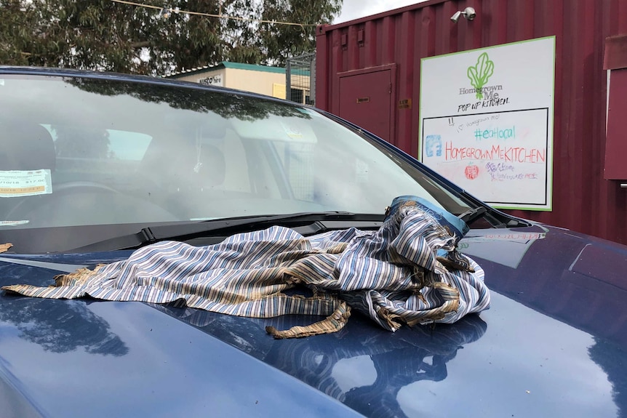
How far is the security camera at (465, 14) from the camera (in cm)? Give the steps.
Opposite edges: (450, 17), (476, 14)
True size ~ 23.8 cm
Apparent size = sqrt((476 - 450)**2 + (17 - 14)**2) = 26 px
Focal length ~ 530 px
Distance = focal length * true size / apparent size = 530 * 23.8 / 26 = 485.2 cm
